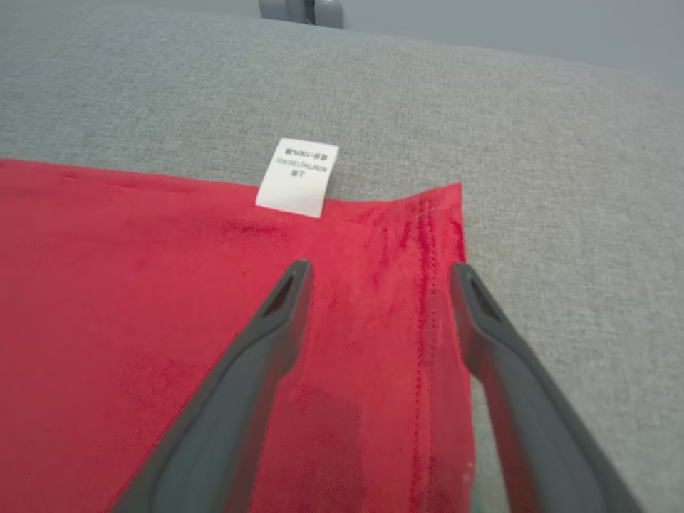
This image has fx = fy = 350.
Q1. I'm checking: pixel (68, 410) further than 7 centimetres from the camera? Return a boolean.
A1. True

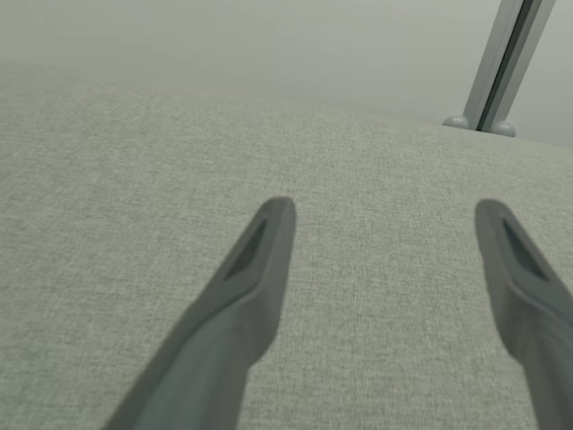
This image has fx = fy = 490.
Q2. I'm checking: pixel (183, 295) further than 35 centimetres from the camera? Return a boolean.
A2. False

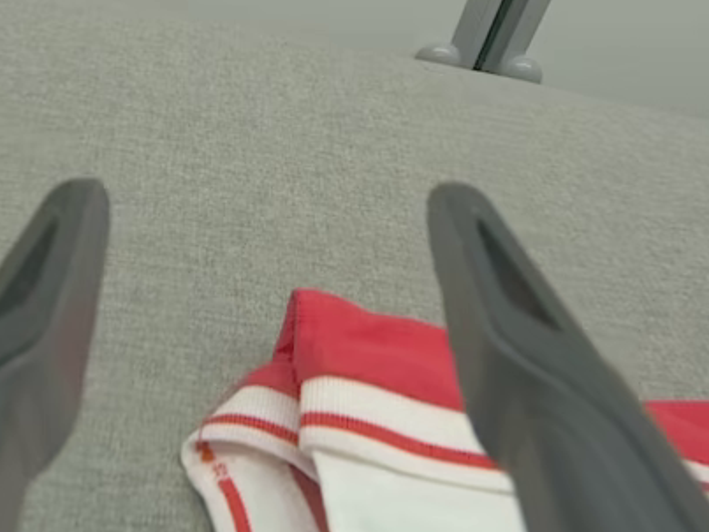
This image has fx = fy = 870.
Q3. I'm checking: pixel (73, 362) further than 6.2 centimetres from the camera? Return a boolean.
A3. True

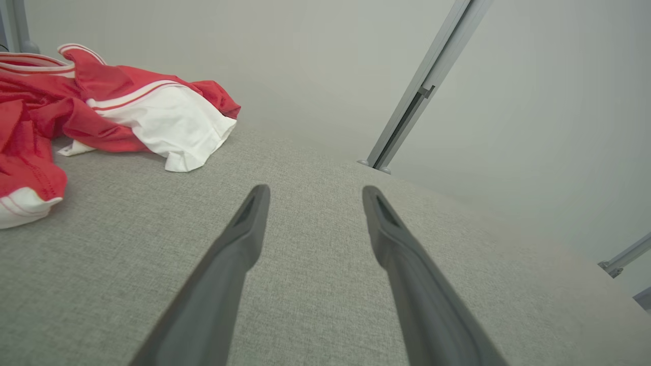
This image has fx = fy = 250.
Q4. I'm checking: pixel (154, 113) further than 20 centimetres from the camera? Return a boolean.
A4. True

